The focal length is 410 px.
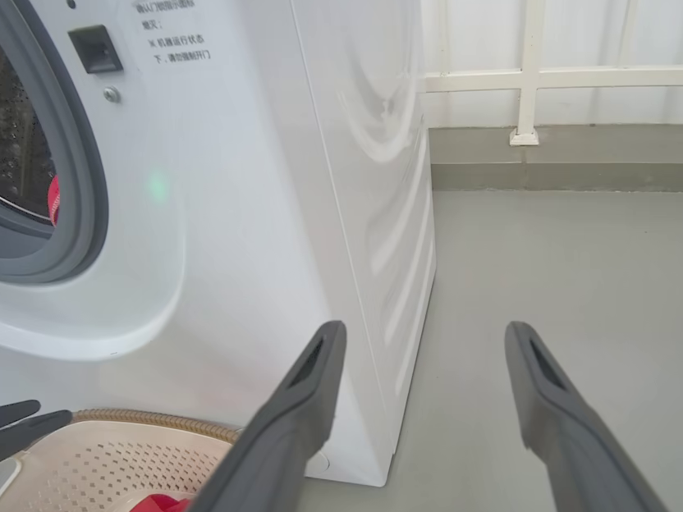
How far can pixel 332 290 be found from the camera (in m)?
0.271

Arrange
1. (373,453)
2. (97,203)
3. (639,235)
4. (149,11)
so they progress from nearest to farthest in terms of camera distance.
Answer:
(149,11), (97,203), (373,453), (639,235)

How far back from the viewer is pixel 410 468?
0.450 meters

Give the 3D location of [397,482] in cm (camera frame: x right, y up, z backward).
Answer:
(6.2, -25.9, -44.3)

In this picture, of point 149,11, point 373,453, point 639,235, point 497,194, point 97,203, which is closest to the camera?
point 149,11

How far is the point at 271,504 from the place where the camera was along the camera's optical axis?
0.059m

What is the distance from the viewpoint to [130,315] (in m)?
0.374

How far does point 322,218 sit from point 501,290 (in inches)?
19.21

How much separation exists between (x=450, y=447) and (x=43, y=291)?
44.5cm

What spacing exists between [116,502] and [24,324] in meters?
0.240

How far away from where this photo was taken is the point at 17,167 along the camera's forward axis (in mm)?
518

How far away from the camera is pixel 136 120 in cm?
24.4

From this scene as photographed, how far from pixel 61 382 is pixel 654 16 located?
1.170m

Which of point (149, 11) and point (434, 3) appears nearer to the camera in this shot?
point (149, 11)

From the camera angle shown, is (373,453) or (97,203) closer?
(97,203)

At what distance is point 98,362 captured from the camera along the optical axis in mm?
410

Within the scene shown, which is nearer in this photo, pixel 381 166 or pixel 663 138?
pixel 381 166

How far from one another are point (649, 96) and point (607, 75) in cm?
17.0

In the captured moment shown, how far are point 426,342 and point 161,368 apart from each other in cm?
35.8

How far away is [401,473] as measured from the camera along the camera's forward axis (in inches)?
17.67

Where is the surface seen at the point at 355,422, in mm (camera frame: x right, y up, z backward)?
(11, -146, -348)

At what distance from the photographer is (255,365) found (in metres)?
0.335

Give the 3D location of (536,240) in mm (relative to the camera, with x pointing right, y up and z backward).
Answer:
(376, 32, -732)
